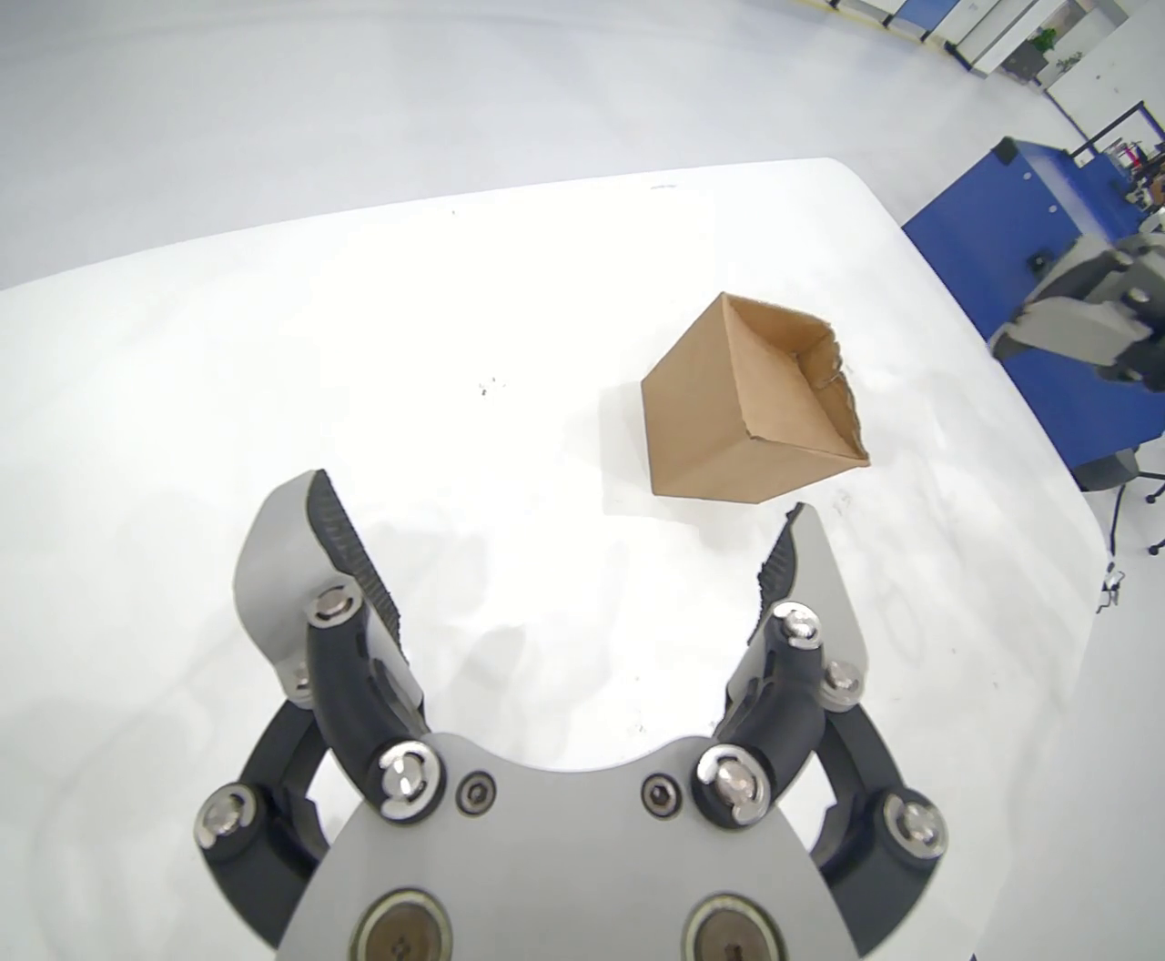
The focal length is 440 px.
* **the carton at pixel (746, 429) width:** 11 centimeters
